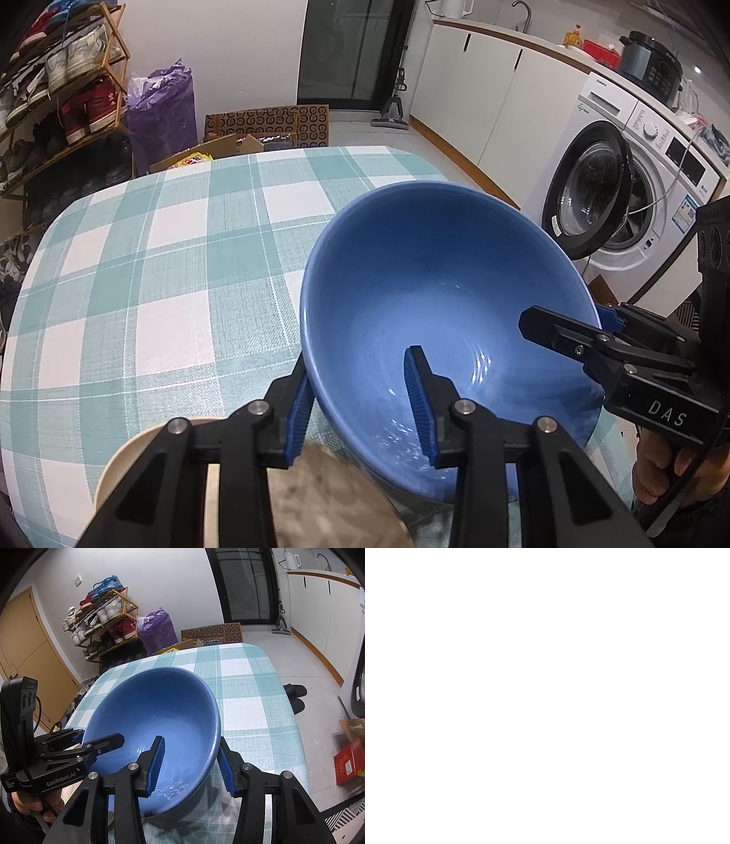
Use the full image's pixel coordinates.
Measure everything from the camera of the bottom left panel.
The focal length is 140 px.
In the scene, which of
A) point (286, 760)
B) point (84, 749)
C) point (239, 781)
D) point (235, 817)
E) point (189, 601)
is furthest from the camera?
point (189, 601)

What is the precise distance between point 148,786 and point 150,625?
2.899ft

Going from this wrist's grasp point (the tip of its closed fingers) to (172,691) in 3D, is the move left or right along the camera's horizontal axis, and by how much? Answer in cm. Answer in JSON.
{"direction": "left", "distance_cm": 2.2}

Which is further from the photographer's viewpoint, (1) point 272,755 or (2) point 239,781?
(1) point 272,755

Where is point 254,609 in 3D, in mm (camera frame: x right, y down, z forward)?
(799, -1180, 1286)

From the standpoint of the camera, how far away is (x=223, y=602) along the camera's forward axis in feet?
4.217

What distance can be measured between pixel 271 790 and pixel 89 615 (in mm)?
1593

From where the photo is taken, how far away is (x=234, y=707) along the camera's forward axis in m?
0.250

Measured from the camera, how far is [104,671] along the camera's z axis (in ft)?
3.763

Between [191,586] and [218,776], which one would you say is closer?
[218,776]

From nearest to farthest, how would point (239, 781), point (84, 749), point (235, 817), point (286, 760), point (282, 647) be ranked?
point (239, 781)
point (84, 749)
point (235, 817)
point (286, 760)
point (282, 647)

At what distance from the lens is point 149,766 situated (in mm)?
79

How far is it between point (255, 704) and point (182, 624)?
40.51 inches

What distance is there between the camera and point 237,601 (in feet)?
4.111

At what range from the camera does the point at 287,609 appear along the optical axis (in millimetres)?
1085

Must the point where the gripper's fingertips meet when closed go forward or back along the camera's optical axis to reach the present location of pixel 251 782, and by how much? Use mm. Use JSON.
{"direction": "back", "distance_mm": 68}

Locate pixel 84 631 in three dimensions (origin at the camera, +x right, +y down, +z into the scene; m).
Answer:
(-0.887, -0.628, 0.812)

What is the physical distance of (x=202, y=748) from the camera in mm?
145

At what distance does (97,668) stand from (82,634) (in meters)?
0.794

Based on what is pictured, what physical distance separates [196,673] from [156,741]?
0.905 feet

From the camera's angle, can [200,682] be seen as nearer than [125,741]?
Yes

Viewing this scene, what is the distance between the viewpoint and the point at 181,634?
1041mm

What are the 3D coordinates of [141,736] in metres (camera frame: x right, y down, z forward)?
(-0.069, 0.045, 0.195)

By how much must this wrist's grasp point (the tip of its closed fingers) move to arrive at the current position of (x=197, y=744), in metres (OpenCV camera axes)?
(0.008, 0.008, 0.025)

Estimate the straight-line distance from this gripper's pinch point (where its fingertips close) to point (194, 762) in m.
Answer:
0.030

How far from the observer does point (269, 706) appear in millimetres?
229

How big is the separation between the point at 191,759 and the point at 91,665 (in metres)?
1.995
